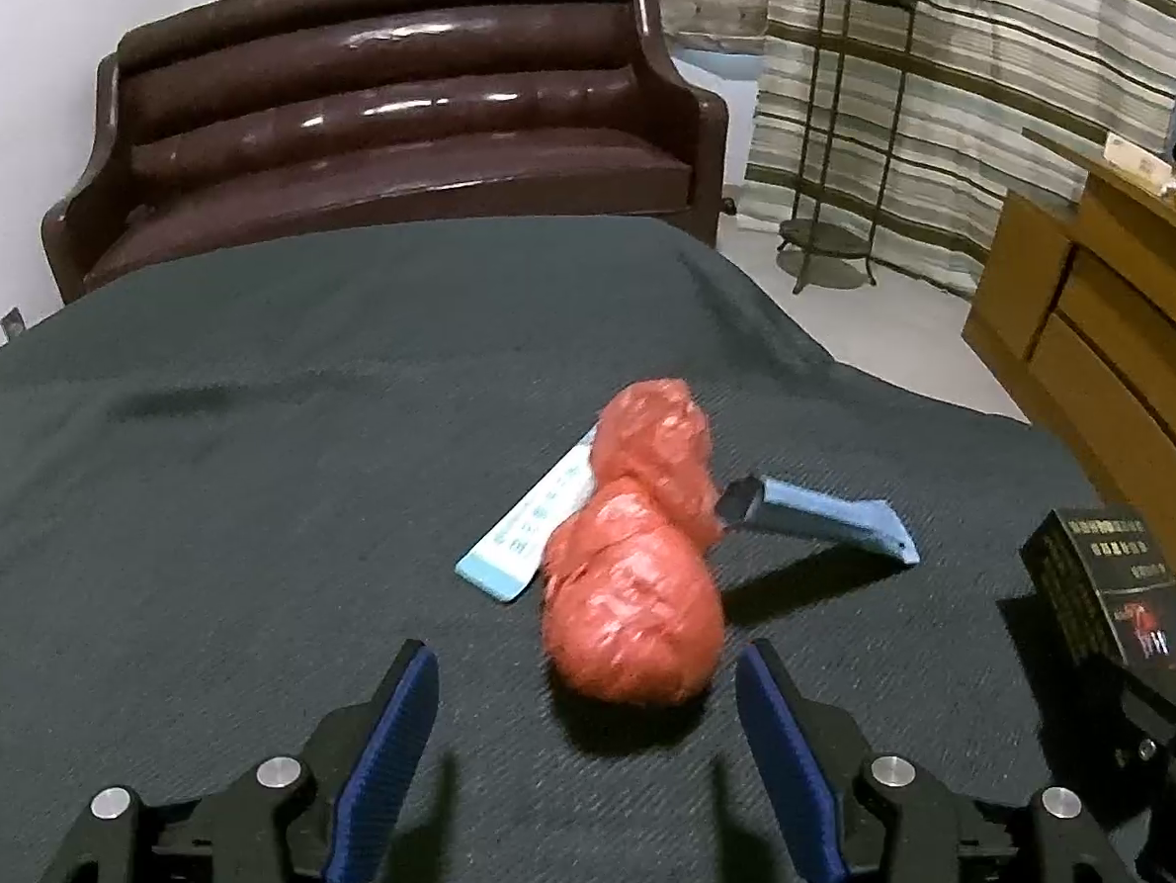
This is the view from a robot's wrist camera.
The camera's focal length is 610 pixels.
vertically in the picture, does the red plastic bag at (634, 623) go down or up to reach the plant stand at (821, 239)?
up
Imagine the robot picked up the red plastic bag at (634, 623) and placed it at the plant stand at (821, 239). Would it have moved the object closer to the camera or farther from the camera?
farther
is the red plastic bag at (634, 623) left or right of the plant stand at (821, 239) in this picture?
left
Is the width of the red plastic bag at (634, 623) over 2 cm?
Yes
